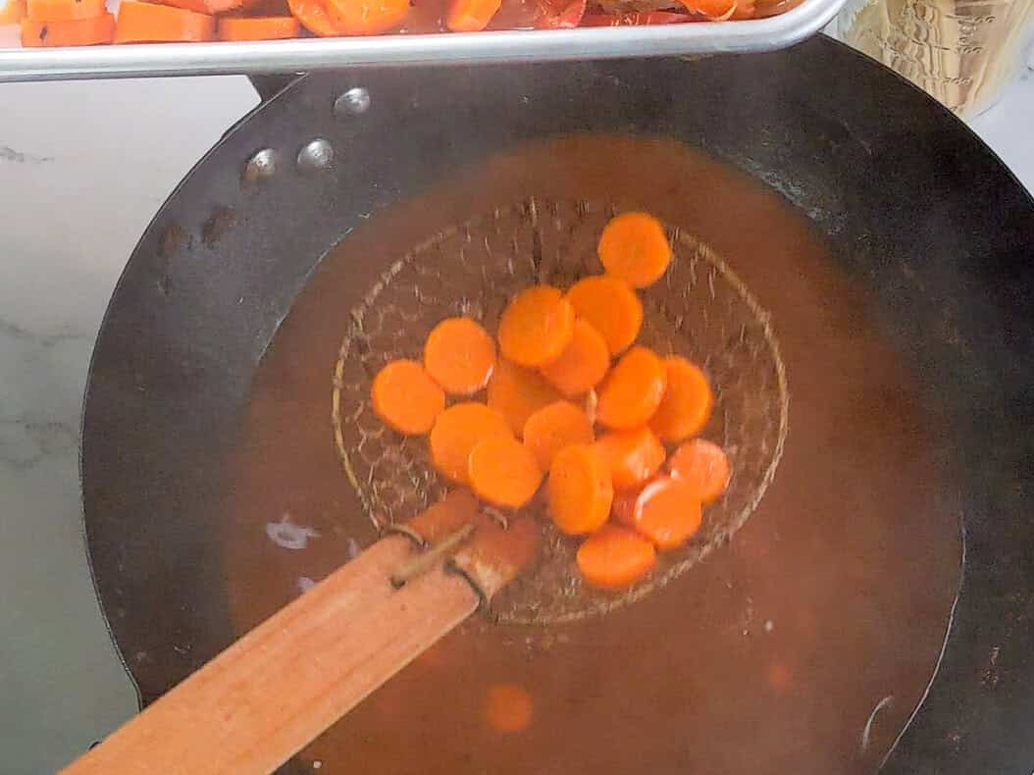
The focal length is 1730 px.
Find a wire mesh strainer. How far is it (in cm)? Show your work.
Pixel: (484, 291)
Endpoints: (339, 348), (784, 405)
Apparent size = √((784 − 339)² + (405 − 348)²) = 449 px
Actual size ≈ 14.7 cm
Depth = focal length × actual size / apparent size = 1730 × 14.7 / 449 = 56.6 cm
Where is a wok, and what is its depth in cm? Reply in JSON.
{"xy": [914, 278], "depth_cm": 56.5}
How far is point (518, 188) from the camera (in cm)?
57.7
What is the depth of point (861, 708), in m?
0.536
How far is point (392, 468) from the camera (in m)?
0.557
